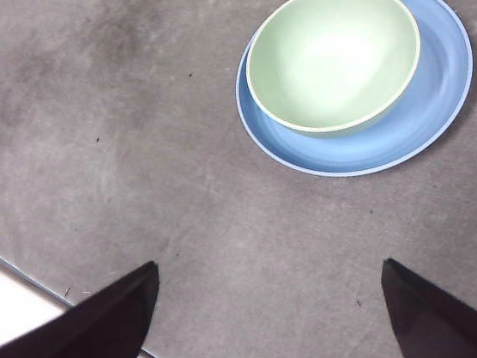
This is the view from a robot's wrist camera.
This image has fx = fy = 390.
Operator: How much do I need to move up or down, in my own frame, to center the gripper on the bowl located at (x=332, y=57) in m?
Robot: Up by 0.048 m
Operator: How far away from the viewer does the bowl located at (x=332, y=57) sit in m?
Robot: Around 0.370 m
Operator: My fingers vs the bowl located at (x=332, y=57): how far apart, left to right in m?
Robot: Right by 0.059 m
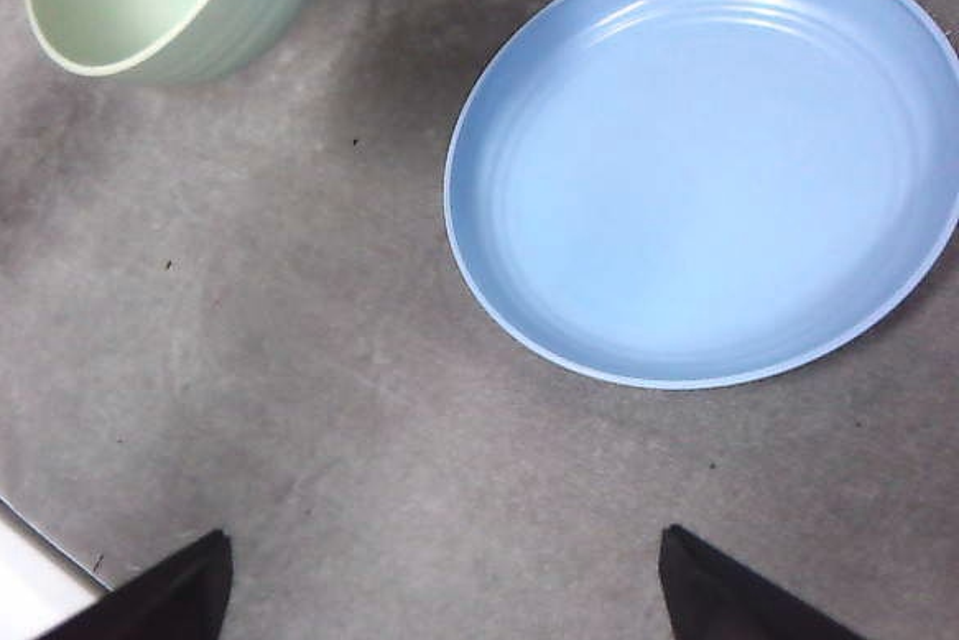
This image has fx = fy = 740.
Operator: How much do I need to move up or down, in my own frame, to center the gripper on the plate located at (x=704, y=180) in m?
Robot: Up by 0.035 m
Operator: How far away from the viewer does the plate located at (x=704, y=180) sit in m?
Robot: Around 0.312 m
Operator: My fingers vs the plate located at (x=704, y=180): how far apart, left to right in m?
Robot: Right by 0.108 m
